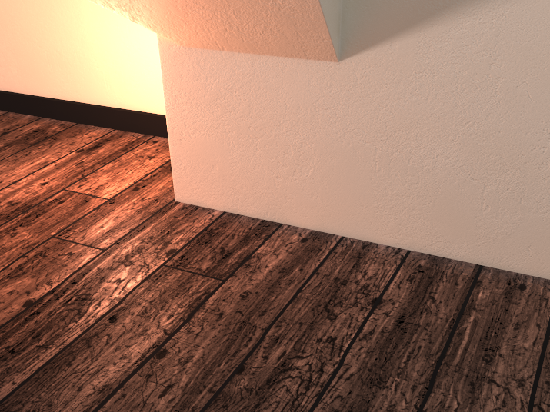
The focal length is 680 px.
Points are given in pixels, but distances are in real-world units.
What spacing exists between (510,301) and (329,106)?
28.6 inches

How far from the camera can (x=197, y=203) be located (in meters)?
2.35

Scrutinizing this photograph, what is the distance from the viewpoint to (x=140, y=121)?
9.73 ft

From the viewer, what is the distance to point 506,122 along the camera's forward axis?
5.78ft

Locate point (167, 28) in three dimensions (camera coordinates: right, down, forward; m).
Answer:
(-0.32, -0.52, 2.01)

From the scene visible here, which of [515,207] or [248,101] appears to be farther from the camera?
[248,101]

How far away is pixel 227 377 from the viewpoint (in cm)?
158

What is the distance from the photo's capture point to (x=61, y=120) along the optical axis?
125 inches

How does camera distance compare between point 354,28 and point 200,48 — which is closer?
point 354,28

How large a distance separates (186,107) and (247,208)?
38 cm

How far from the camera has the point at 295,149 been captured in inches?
81.6

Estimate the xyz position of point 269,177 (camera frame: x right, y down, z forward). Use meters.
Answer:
(-0.02, -0.09, 2.17)

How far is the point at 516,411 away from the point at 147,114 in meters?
1.99

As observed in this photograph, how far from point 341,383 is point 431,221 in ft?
2.11

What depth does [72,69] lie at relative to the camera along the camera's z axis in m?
3.03

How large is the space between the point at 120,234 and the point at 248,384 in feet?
2.74

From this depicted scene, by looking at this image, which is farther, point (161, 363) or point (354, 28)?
point (354, 28)

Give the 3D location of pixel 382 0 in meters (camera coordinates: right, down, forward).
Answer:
(0.27, -0.52, 1.76)

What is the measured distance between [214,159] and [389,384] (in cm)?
99

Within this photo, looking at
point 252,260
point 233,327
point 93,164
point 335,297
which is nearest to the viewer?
point 233,327

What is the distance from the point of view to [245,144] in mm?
2143

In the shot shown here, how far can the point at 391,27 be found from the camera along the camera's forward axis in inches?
69.9

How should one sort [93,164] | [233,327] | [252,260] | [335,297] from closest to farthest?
[233,327], [335,297], [252,260], [93,164]
